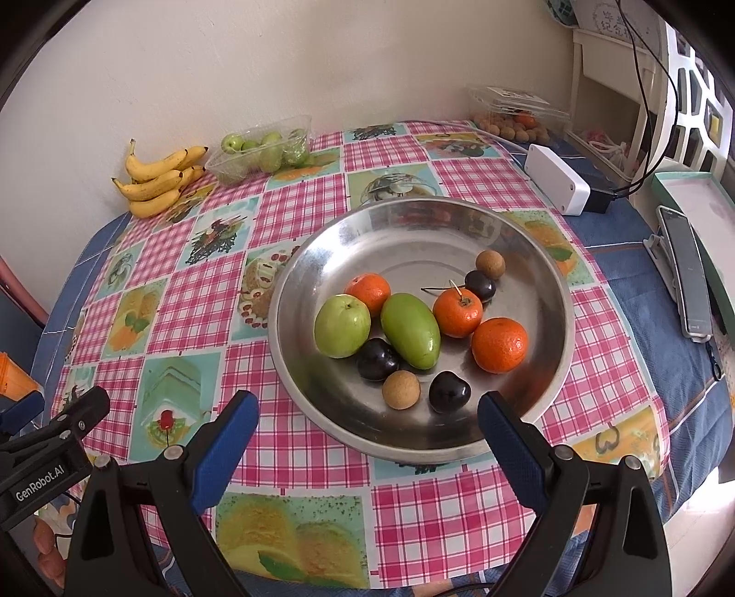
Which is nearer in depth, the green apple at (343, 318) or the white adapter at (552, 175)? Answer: The green apple
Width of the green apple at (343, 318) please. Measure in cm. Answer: 3.5 cm
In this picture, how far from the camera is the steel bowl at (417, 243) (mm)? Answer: 260 mm
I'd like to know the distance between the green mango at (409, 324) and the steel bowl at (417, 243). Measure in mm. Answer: 111 mm
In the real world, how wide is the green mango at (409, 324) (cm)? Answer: 3.4 cm
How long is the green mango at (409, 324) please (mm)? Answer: 53 mm
